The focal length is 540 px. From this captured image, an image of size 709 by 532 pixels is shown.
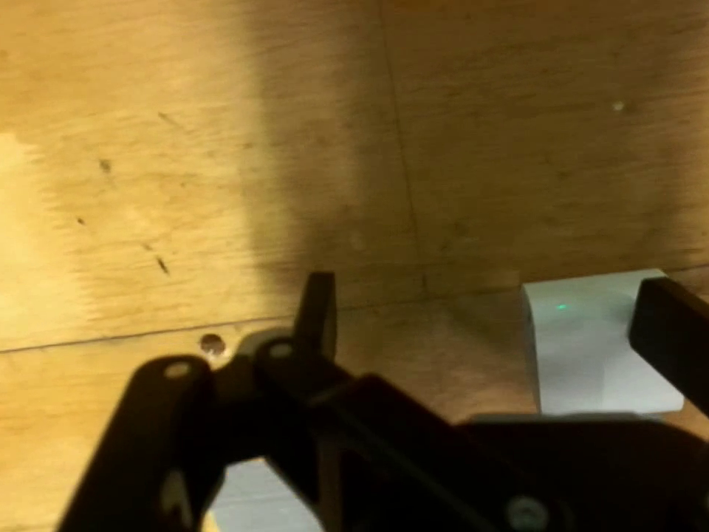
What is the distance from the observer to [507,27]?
151 millimetres

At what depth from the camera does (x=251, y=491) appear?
219mm

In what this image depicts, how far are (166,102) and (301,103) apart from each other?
0.04 m

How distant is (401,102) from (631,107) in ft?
0.22

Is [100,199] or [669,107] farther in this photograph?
[100,199]

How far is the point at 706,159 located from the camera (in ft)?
0.51

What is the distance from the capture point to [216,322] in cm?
19.6

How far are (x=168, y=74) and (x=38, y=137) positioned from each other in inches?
1.96

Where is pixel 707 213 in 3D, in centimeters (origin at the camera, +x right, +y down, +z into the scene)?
(10.8, -1.6, 15.9)

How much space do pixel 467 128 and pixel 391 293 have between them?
0.06 meters

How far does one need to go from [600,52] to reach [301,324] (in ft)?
0.37

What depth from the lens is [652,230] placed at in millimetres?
163

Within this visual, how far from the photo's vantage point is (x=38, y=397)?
0.716 feet

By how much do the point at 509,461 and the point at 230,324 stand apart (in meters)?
0.14

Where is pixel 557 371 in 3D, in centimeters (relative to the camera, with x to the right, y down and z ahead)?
(6.3, 3.3, 16.3)

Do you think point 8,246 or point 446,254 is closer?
point 446,254

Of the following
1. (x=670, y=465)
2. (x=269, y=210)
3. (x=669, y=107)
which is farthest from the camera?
(x=269, y=210)

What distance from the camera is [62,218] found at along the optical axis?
0.629 ft

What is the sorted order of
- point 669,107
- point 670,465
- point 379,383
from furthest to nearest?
point 669,107
point 379,383
point 670,465

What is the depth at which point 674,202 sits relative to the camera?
15.9 cm

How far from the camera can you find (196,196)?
0.18 meters

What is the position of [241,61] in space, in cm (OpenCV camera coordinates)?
(-3.4, -6.1, 16.6)

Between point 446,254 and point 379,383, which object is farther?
point 446,254
